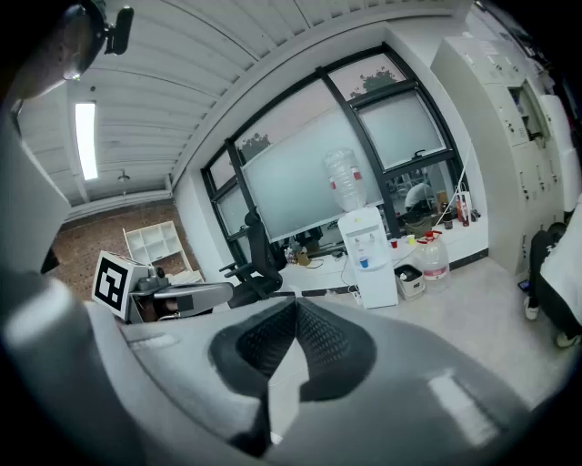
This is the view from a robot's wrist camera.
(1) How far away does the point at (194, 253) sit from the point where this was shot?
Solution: ~2.83 meters.
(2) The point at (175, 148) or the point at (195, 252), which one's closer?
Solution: The point at (175, 148).
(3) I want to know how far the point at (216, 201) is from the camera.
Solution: ~2.44 meters.
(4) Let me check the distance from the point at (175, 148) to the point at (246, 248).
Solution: ~2.35 meters.
